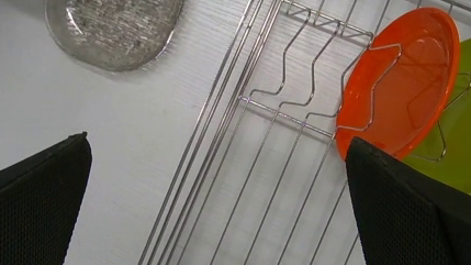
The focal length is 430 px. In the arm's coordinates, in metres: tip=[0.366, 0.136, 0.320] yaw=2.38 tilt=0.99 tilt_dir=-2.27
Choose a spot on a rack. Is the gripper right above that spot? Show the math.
Rack: pixel (257, 157)
Spot straight below the gripper: (254, 142)
Error right in the image ≈ 0.003 m
Error up in the image ≈ -0.015 m
Image right, in the arm's axes = (cos(yaw), sin(yaw)) = (cos(2.38), sin(2.38)) = (-0.724, 0.690)
Image up, in the arm's axes = (-sin(yaw), cos(yaw)) = (-0.690, -0.724)
Move = error right × image right + error up × image up = 0.003 × (-0.724, 0.690) + (-0.015) × (-0.690, -0.724) = (0.008, 0.013) m
Goal = tip + move = (0.366, 0.136) + (0.008, 0.013) = (0.374, 0.149) m
Length of the move = √(0.008² + 0.013²) = 0.015 m
Lined up (within 0.02 m)? 0.015 < 0.02, so yes
